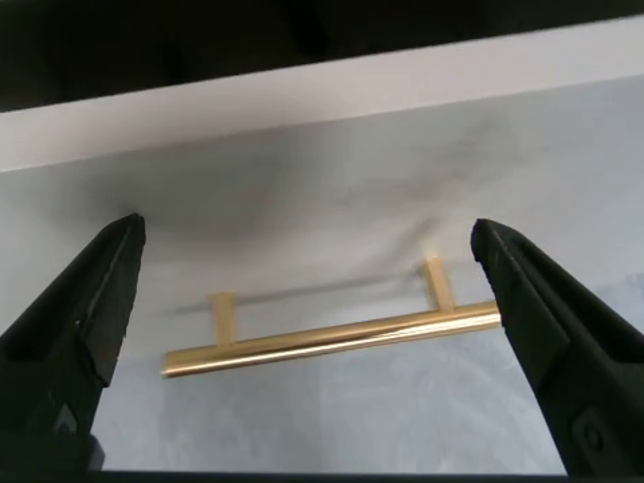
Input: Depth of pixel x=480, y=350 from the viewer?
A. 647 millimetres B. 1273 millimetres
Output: A
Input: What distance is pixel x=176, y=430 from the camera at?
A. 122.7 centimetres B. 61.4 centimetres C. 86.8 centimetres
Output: B
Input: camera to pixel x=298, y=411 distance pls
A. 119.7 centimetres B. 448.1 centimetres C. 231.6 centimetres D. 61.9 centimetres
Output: D
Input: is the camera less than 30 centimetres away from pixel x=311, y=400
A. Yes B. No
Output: B
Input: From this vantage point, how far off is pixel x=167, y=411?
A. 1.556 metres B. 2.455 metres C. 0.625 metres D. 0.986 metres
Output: C
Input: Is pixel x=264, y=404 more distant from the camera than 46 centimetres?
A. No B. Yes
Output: B
